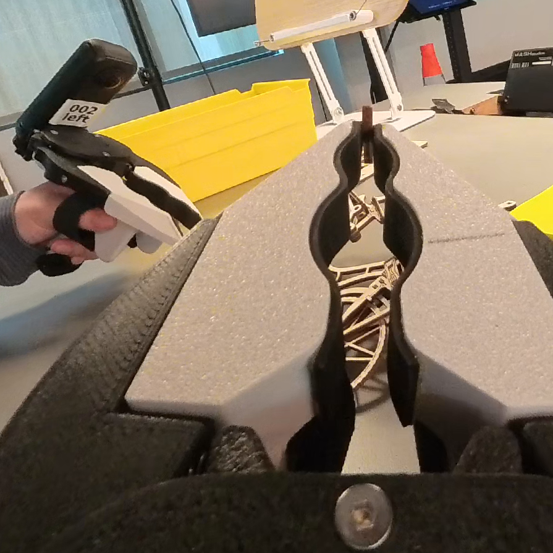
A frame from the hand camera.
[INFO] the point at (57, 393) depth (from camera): 8 centimeters
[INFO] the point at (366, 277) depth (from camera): 28 centimeters
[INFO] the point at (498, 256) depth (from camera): 8 centimeters
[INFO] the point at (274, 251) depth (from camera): 9 centimeters
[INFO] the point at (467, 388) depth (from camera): 7 centimeters
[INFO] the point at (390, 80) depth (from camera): 67 centimeters
